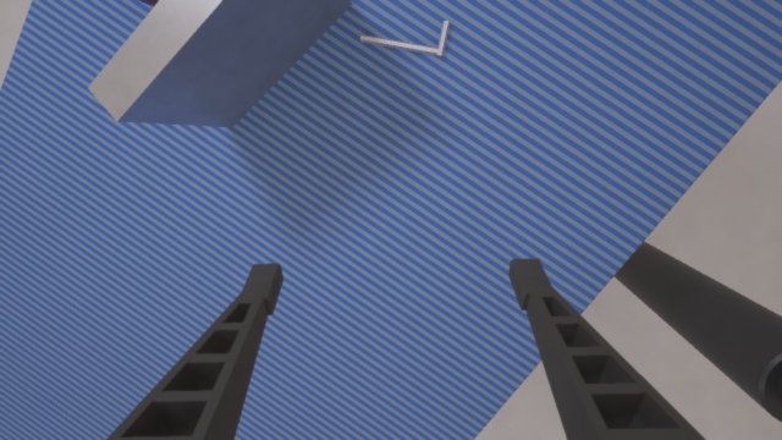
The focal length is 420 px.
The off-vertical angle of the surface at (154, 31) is 90°.
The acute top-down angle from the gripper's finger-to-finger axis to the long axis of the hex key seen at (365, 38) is 13°.
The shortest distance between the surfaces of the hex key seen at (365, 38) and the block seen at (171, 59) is 3cm.
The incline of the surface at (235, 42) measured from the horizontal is 90°.
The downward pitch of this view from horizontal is 76°.
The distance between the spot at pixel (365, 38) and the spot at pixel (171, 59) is 19cm.
